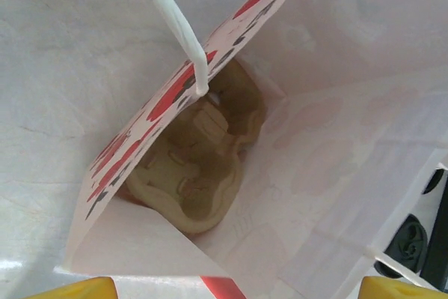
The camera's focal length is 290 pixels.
Query: To drag the paper bag at x=359, y=150 away from the centre of the photo, which way should it be pulled, right or left?
A. left
B. right
Result: B
Query: If this photo were printed mirror-reversed across a two-page spread, which page would the paper bag at x=359, y=150 be on, right or left?
A. left
B. right
Result: A
